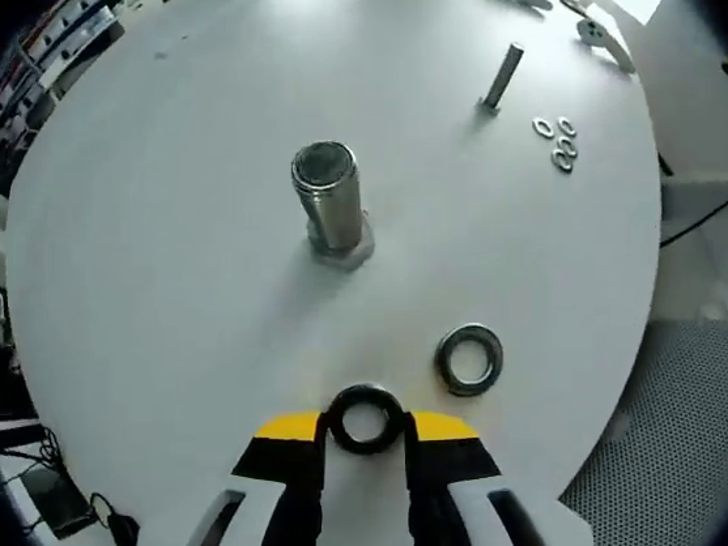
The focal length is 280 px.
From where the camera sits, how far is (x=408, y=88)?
16.4cm

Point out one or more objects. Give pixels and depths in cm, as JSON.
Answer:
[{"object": "dark washer", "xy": [364, 418], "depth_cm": 11.9}, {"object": "white table", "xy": [160, 298], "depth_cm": 13.3}, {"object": "thin bolt", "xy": [501, 77], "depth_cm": 12.6}, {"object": "stud", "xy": [327, 203], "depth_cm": 8.3}]

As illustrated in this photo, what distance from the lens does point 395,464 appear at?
0.373ft

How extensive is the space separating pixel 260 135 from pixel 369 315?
0.133 m

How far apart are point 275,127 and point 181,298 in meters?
0.121

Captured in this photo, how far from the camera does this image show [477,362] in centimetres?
12.4

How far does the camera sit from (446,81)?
0.167m

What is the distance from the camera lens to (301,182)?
7.6 centimetres

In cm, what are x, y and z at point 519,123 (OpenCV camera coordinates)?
(11.3, -11.2, 15.8)

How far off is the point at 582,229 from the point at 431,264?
0.113 metres

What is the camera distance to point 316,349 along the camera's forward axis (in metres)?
0.127

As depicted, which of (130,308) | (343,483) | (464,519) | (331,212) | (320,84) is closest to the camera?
(464,519)

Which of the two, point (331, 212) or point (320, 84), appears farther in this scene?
point (320, 84)

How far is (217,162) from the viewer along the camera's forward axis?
15.2 cm

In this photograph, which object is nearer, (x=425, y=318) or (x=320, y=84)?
(x=425, y=318)

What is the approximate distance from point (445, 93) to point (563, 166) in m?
0.099

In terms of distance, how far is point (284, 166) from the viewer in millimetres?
149

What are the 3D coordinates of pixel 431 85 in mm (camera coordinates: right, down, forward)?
(50, -139, 165)
